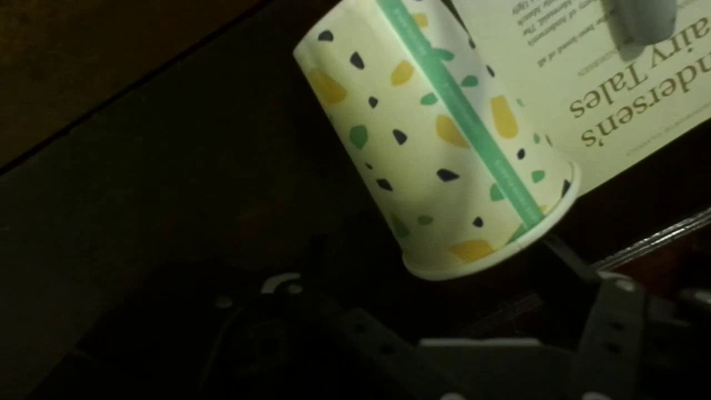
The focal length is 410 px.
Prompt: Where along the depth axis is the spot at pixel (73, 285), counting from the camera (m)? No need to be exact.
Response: 0.24

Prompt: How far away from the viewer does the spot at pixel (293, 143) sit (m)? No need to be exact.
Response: 0.22

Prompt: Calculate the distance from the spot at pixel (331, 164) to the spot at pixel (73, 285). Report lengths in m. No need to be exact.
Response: 0.17

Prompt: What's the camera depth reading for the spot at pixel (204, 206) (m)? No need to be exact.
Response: 0.23

